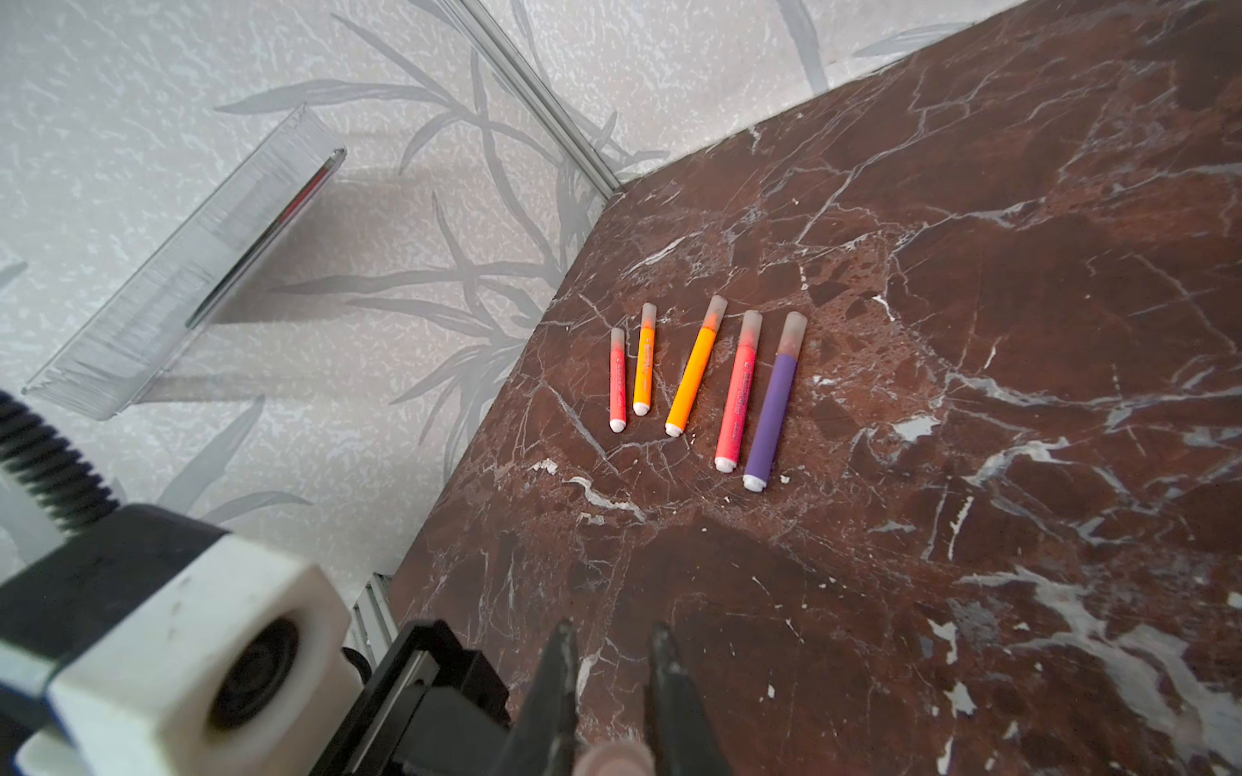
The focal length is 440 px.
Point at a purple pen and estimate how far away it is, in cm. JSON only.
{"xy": [761, 459], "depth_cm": 29.3}
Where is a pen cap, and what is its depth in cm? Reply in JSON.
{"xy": [795, 321], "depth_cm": 33.3}
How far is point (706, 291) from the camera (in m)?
0.446
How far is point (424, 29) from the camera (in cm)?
62.9
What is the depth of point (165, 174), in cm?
48.9
